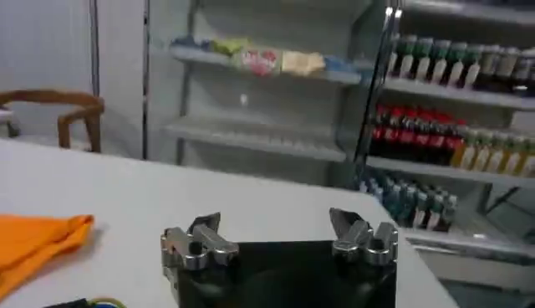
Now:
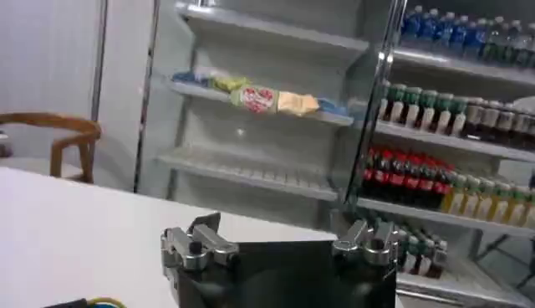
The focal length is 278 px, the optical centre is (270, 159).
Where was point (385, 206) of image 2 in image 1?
[394, 165]
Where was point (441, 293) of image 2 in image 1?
[450, 245]
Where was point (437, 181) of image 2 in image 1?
[448, 137]
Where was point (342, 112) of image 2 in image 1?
[349, 69]
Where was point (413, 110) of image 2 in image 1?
[424, 64]
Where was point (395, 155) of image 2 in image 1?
[405, 112]
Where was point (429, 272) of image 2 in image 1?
[437, 226]
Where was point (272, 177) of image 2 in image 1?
[279, 141]
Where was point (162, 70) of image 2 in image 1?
[160, 36]
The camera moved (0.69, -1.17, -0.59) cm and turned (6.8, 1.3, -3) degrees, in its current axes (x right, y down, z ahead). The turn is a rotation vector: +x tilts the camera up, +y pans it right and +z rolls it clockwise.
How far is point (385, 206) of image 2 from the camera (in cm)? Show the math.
In image 1: (394, 165)
Lens distortion: small
Without the rotation = (394, 165) rotated by (-6.8, -1.3, 3) degrees = (386, 204)
Disparity in y = 204 - 206 = -2 px, too small to triangulate
Depth ~ 127.8 cm
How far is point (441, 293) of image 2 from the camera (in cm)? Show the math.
In image 1: (450, 245)
Lens distortion: small
Without the rotation = (450, 245) rotated by (-6.8, -1.3, 3) degrees = (444, 291)
Disparity in x = 444 - 441 = 3 px, too small to triangulate
Depth ~ 128.5 cm
